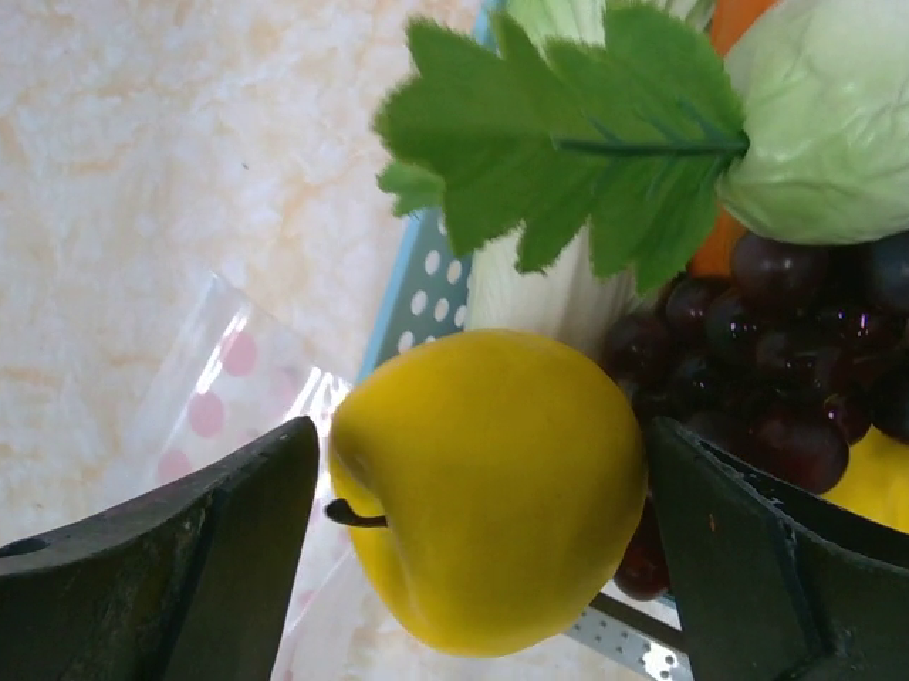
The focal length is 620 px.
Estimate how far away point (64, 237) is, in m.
0.403
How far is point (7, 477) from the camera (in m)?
0.403
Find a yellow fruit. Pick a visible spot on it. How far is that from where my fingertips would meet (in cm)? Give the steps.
Where the fingertips would meet: at (482, 429), depth ≈ 14.9 cm
Yellow fruit: at (487, 450), depth ≈ 12.4 cm
Forward = object depth - fingertip depth = 12.4 - 14.9 = -2.5 cm
Right of the fingertips ≈ 0.2 cm
Down from the fingertips ≈ 0.1 cm
Distance = sqrt(forward^2 + right^2 + down^2) = sqrt((-2.5)^2 + 0.2^2 + 0.1^2) = 2.5 cm
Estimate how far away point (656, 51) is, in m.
0.094
